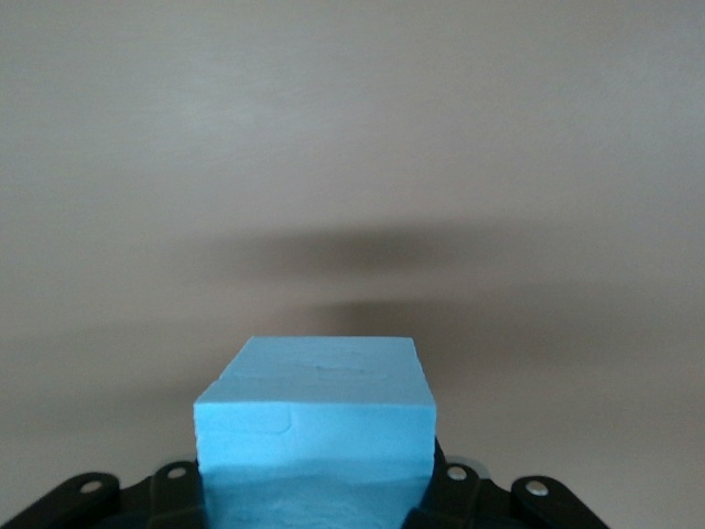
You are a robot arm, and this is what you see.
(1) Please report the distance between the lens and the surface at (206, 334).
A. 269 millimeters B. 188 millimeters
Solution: A. 269 millimeters
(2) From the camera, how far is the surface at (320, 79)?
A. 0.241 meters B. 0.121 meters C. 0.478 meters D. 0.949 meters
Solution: A. 0.241 meters
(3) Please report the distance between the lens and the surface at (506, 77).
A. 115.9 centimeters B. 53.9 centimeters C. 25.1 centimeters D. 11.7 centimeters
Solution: C. 25.1 centimeters
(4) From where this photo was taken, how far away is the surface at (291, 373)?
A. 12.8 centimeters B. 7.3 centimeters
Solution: A. 12.8 centimeters
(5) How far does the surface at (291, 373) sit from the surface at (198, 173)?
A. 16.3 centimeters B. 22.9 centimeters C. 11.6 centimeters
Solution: A. 16.3 centimeters
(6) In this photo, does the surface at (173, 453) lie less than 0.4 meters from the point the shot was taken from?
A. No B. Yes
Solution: B. Yes
